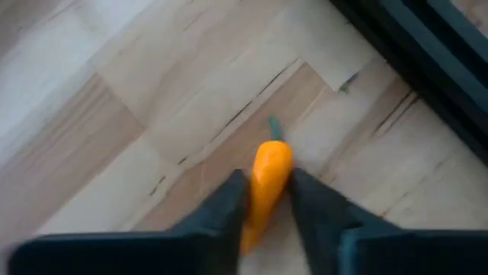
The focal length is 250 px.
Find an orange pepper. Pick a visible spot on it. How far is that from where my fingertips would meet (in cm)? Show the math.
Where the fingertips would meet: pixel (273, 180), depth ≈ 10.9 cm
Orange pepper: pixel (266, 179), depth ≈ 9.6 cm
Ahead = object depth - fingertip depth = 9.6 - 10.9 = -1.3 cm
Right of the fingertips ≈ -0.4 cm
Down from the fingertips ≈ -0.3 cm
Distance = sqrt(ahead^2 + right^2 + down^2) = sqrt((-1.3)^2 + (-0.4)^2 + (-0.3)^2) = 1.4 cm
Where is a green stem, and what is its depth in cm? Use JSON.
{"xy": [272, 125], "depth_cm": 10.8}
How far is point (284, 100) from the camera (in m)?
0.108
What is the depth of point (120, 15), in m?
0.110
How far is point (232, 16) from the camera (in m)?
0.109
